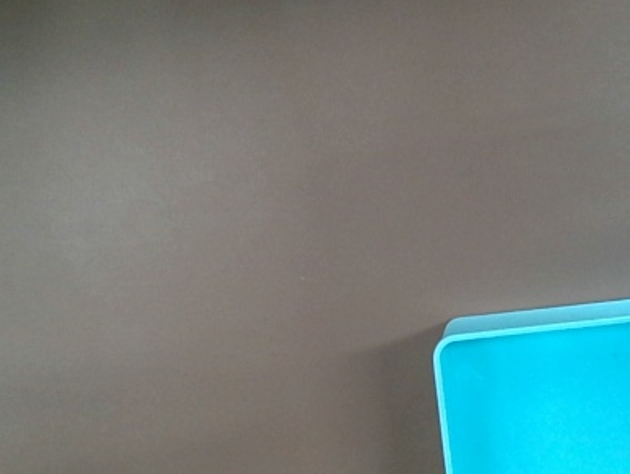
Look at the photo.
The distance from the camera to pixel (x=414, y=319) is forty-seven centimetres.
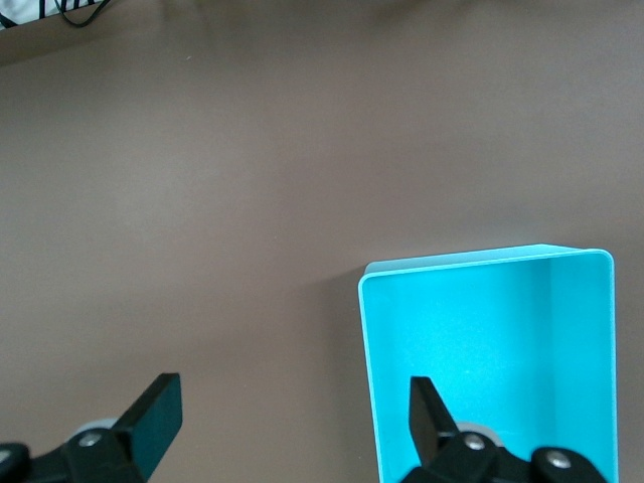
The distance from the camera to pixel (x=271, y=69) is forty-five centimetres.
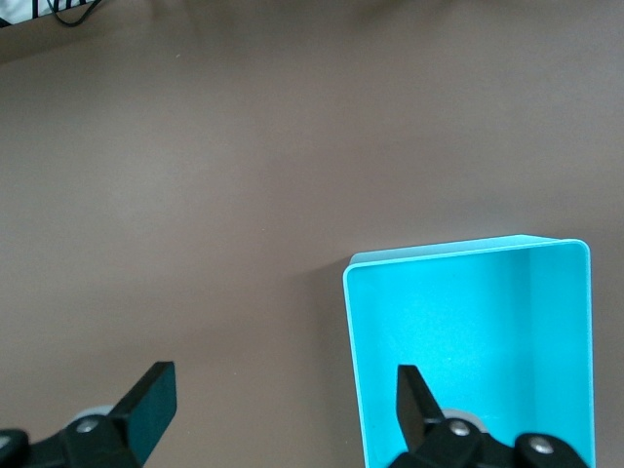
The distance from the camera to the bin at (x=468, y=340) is forty-seven centimetres.
